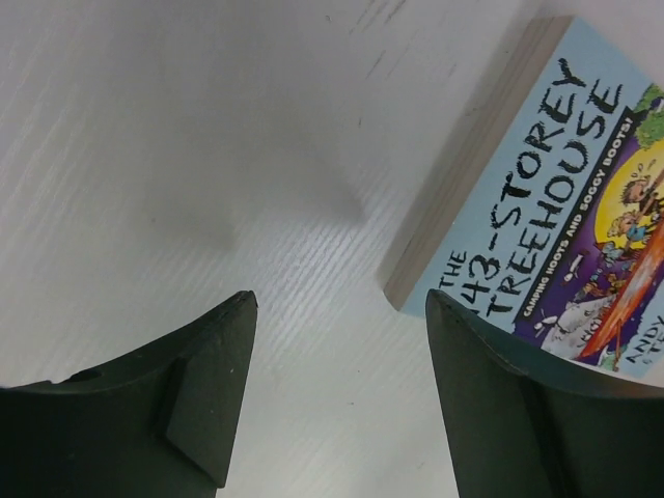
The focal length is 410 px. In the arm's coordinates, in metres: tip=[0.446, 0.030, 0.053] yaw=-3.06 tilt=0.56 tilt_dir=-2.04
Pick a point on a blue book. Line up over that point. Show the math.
Blue book: at (541, 233)
Where the gripper would land: (316, 264)
Offset right in the image ≈ 0.100 m
Offset up in the image ≈ 0.010 m
Image right, in the arm's axes = (cos(yaw), sin(yaw)) = (cos(-3.06), sin(-3.06)) = (-0.997, -0.082)
Image up, in the arm's axes = (-sin(yaw), cos(yaw)) = (0.082, -0.997)
Move = offset right · image right + offset up · image up = 0.100 · (-0.997, -0.082) + 0.010 · (0.082, -0.997) = (-0.099, -0.018) m
Goal = tip + move = (0.446, 0.030) + (-0.099, -0.018) = (0.347, 0.012) m
Distance to move = √((-0.099)² + (-0.018)²) = 0.101 m
Lined up before the move (within 0.02 m)? 0.101 ≥ 0.02, so no
